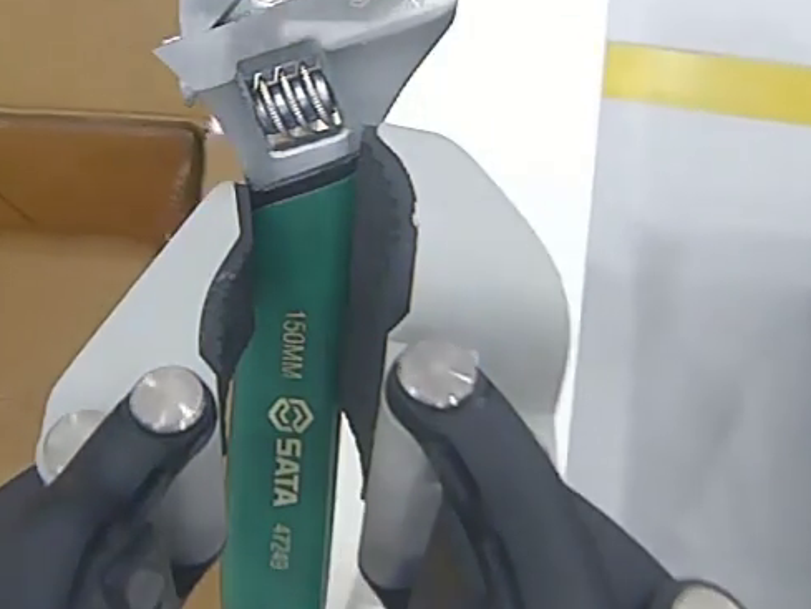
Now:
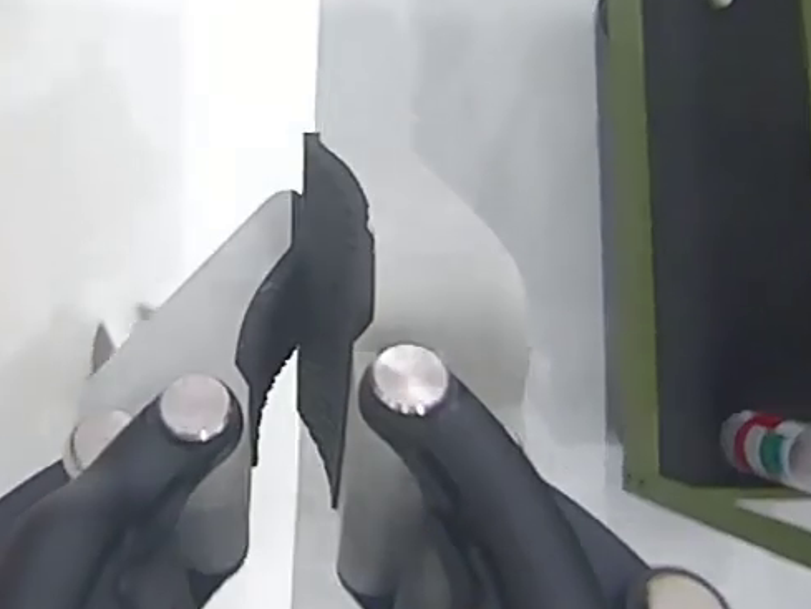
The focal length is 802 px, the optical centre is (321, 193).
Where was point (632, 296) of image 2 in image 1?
out of view
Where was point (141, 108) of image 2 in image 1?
hidden
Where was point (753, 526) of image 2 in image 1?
out of view
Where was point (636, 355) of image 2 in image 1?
out of view
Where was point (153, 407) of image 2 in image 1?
on the gripper
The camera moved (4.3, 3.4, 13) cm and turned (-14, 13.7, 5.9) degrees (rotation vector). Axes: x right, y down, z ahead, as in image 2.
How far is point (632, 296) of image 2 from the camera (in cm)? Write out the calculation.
Same point in image 1: out of view, so can't triangulate
Depth ≈ 84.8 cm
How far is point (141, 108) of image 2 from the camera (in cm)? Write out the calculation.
Same point in image 1: hidden, so can't triangulate
Depth ≈ 35.3 cm
